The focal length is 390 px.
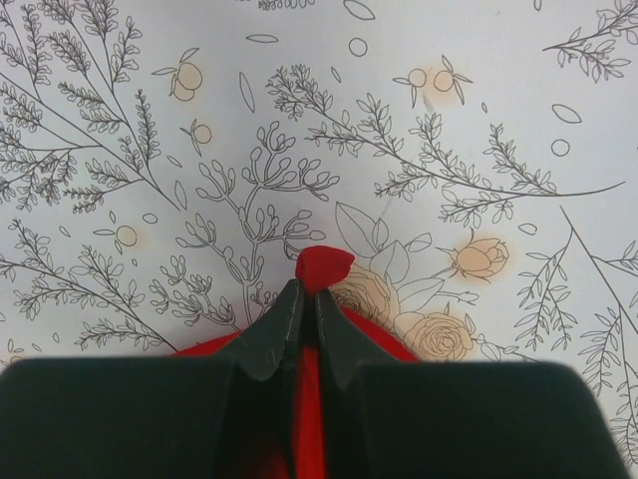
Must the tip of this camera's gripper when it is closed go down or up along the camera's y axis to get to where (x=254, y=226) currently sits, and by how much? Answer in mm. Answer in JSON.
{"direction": "up", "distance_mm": 25}

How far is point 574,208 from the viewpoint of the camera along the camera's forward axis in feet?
0.463

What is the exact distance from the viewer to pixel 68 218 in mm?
161

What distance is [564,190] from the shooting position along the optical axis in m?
0.140

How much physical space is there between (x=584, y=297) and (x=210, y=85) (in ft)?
0.537

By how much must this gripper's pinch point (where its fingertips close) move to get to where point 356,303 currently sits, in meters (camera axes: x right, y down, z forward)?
(0.020, 0.007, 0.012)

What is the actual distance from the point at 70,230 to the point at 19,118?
0.046 metres

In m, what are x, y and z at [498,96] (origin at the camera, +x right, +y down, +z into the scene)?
(0.064, -0.050, 0.132)

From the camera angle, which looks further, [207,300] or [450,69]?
[207,300]

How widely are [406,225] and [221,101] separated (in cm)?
8.2

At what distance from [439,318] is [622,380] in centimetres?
8.2

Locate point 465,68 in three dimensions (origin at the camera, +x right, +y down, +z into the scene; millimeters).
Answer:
(52, -59, 130)

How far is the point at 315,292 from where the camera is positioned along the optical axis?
147 millimetres

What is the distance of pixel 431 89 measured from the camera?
133 mm

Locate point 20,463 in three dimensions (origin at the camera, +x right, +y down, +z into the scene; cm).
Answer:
(-2.2, 1.7, 2.9)

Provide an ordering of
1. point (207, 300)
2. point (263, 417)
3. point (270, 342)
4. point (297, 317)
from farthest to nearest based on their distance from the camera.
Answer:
point (207, 300) → point (297, 317) → point (270, 342) → point (263, 417)

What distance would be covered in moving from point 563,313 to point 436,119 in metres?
0.093

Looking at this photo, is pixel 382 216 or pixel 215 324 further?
pixel 215 324

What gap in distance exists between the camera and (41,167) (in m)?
0.155

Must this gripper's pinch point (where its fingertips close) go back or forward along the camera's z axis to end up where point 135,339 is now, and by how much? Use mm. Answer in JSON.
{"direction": "forward", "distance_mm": 28}

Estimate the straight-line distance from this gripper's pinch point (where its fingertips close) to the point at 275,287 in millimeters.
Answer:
19

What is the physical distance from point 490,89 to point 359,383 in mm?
126

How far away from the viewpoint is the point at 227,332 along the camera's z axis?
0.172 metres

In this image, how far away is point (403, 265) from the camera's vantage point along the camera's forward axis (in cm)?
15.4

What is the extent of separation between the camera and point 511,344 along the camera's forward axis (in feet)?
0.528

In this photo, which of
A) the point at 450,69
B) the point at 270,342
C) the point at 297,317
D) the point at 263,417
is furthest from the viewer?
the point at 450,69

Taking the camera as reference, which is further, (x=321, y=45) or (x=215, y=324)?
(x=215, y=324)
